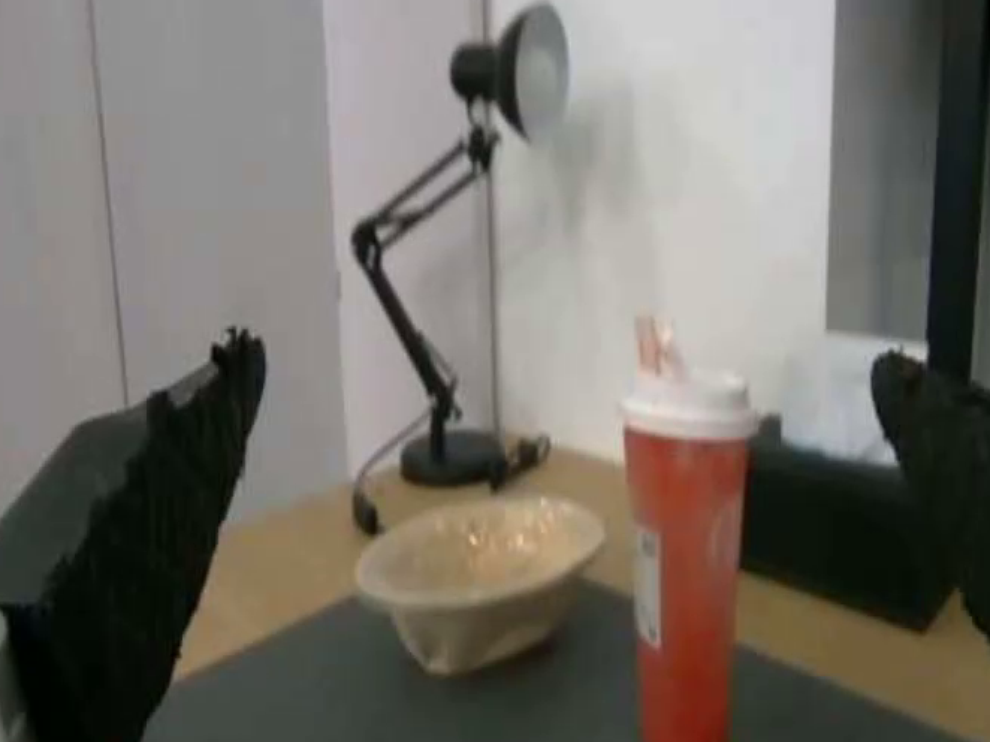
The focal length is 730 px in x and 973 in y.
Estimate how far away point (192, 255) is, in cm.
122.6
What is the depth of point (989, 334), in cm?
111.2
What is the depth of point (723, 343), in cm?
90.2
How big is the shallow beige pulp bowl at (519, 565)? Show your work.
Actual span ≈ 18.5 cm
Edges: (389, 613), (604, 534)
Apparent span = √((604 − 389)² + (613 − 534)²) = 229 px
